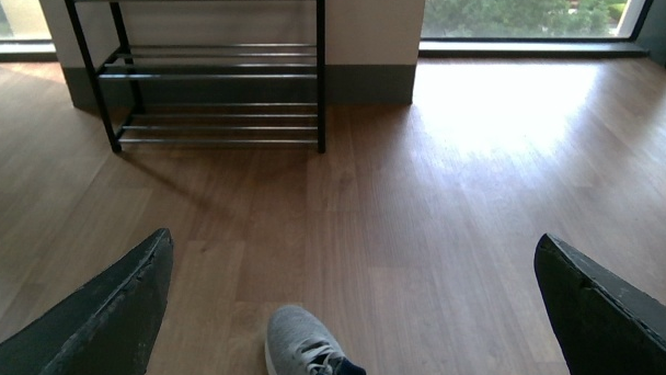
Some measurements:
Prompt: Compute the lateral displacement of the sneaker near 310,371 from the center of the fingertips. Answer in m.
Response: Left: 0.018m.

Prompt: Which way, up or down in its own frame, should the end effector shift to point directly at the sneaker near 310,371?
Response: Down.

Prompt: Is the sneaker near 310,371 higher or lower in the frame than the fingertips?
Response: Lower.

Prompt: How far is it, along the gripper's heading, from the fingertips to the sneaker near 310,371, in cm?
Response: About 21.9cm.

